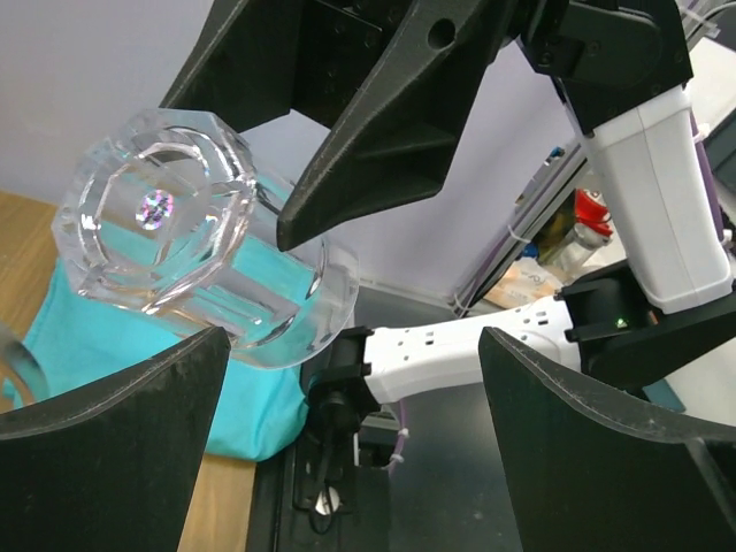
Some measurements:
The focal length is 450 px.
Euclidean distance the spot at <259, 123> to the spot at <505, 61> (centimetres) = 46.2
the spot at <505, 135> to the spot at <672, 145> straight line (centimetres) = 37.6
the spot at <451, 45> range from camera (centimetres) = 13.7
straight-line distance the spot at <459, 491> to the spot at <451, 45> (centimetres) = 54.3
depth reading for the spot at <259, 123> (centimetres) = 19.7
